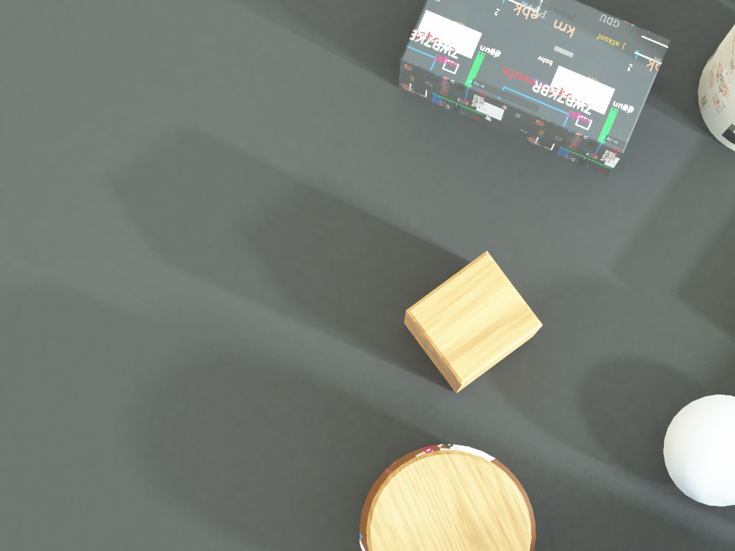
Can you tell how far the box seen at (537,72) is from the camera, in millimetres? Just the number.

1122

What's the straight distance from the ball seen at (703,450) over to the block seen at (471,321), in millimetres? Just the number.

133

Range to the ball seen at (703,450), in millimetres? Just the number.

1122

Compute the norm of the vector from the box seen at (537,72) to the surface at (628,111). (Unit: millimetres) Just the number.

49

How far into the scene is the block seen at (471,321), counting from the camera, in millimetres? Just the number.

1110

